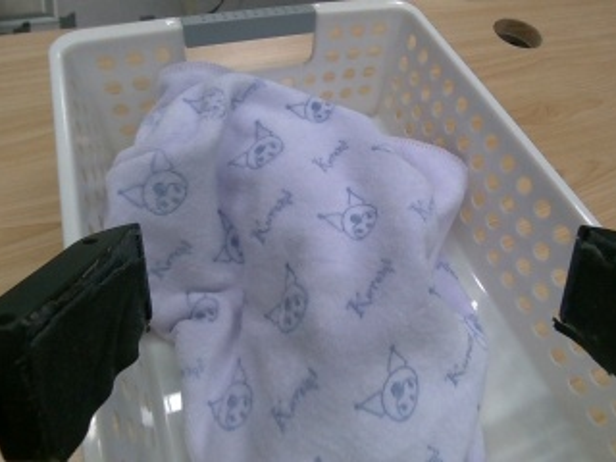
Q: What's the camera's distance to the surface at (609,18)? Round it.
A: approximately 45 centimetres
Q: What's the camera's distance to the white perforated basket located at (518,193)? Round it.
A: approximately 21 centimetres
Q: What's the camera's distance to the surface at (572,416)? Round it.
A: approximately 21 centimetres
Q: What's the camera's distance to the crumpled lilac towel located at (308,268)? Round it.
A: approximately 17 centimetres
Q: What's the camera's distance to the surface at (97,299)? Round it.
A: approximately 7 centimetres
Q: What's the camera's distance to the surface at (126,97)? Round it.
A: approximately 24 centimetres
